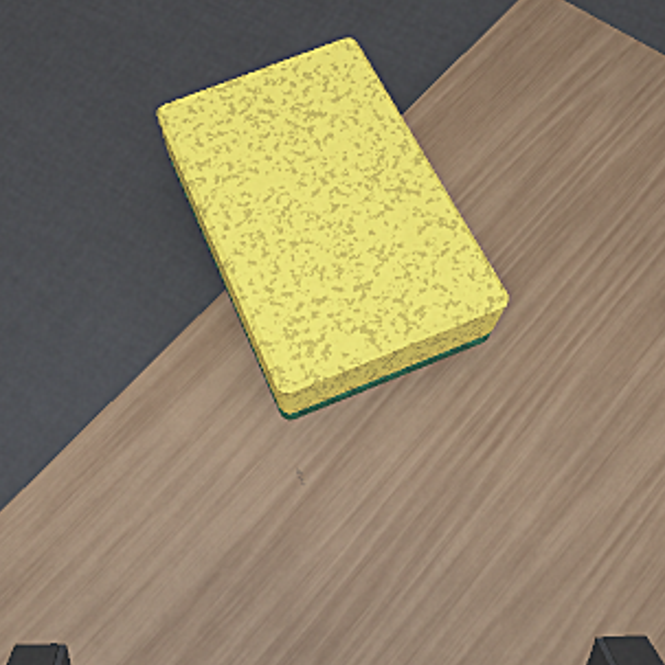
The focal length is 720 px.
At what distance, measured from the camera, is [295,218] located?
0.23 meters

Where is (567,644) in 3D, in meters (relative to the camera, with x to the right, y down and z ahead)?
(0.067, 0.089, 0.205)

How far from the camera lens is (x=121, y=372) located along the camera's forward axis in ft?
0.79

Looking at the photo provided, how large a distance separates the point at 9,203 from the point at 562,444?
8.48 inches

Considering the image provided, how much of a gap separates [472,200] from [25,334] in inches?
6.55

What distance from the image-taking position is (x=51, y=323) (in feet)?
0.81

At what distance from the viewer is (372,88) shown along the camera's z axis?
0.25 metres

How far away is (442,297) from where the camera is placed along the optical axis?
21.9cm

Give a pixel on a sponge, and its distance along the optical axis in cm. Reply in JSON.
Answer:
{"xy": [328, 227], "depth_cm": 22.8}

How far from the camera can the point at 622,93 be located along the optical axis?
288 millimetres

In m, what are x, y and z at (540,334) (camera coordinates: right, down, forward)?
(0.068, 0.001, 0.246)

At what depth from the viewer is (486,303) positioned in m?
0.22

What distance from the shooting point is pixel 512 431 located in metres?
0.23
